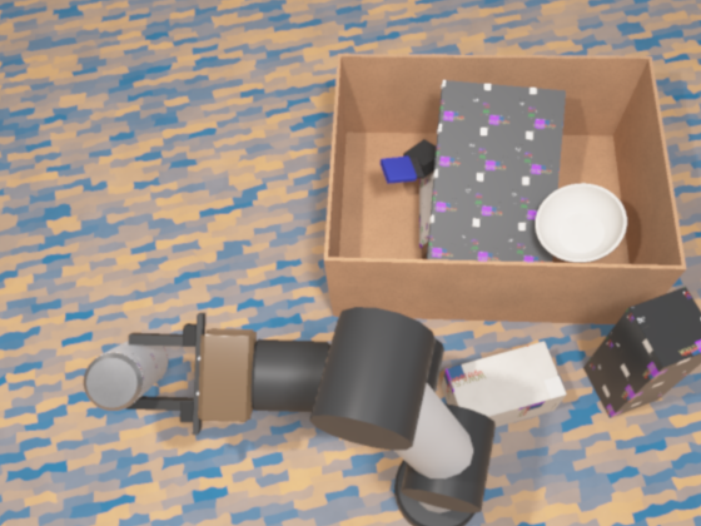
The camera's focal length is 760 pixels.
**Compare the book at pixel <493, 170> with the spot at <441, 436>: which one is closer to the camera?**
the spot at <441, 436>

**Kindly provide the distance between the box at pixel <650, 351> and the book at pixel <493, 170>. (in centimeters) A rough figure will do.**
about 30 centimetres

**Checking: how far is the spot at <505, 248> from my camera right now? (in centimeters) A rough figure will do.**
about 95 centimetres

